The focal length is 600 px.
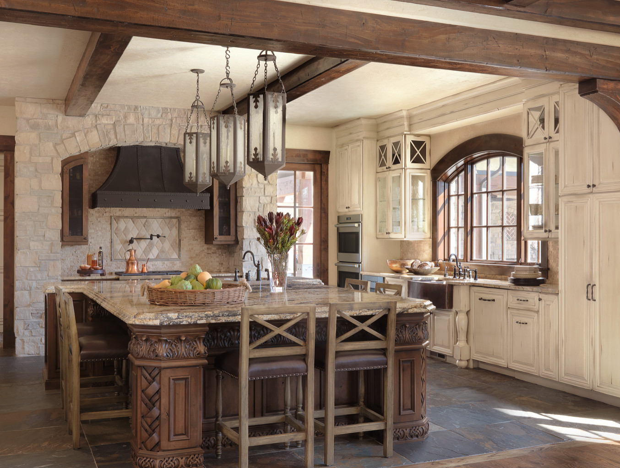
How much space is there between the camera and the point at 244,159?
434 centimetres

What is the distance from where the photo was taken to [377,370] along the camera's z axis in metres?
3.92

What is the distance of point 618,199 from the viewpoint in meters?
4.52

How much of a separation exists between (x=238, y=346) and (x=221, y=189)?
470cm

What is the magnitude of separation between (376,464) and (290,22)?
255 cm

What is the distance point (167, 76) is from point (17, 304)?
10.3 ft

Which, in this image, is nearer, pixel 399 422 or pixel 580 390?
pixel 399 422

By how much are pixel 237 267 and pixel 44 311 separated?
253 centimetres

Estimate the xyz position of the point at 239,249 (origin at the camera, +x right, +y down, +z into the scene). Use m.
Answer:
(-0.95, 0.21, 8.13)

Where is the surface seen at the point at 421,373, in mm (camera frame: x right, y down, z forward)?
(709, 883, 3792)

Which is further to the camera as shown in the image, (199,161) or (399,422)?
(199,161)

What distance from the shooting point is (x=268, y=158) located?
386cm

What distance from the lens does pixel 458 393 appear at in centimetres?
501

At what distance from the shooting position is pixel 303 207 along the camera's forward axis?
28.7 feet

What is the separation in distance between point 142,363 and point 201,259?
5.19 metres

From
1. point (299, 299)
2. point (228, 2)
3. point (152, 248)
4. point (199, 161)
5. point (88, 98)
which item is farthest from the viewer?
point (152, 248)

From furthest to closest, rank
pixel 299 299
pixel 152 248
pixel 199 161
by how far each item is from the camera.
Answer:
pixel 152 248, pixel 199 161, pixel 299 299

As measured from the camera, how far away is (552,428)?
159 inches

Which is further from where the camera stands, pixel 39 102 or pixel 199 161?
pixel 39 102

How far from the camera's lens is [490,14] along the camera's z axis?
3.86m

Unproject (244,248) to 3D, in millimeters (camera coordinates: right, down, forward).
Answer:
(-874, 198, 8026)

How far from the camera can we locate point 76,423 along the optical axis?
3650 millimetres

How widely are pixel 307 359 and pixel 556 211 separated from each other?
3.04m
